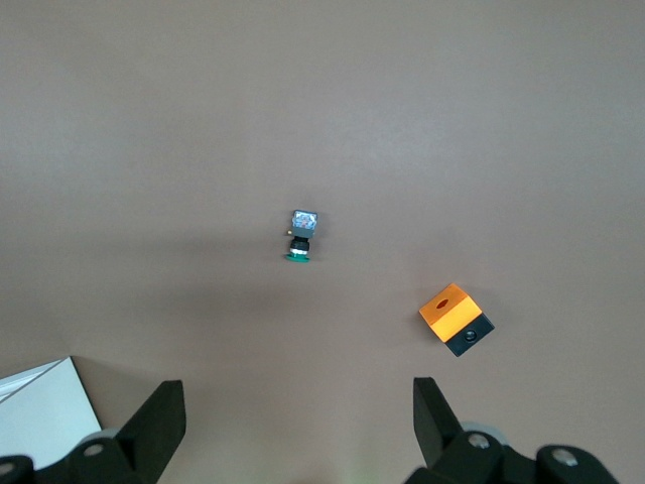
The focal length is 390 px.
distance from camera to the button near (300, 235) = 23.4 in
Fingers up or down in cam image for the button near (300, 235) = up
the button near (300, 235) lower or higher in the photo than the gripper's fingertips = higher
